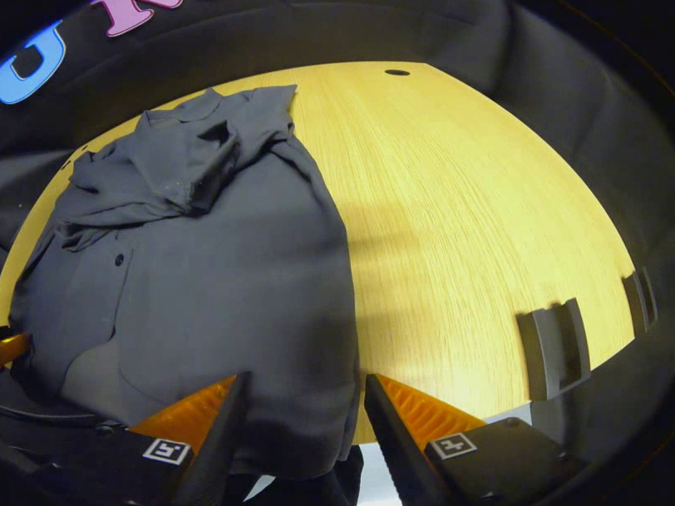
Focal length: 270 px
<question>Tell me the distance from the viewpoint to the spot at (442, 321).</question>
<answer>16.7 centimetres.</answer>
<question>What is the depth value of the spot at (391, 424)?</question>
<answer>8.5 centimetres.</answer>
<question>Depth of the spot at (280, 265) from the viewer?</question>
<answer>18.9 centimetres.</answer>
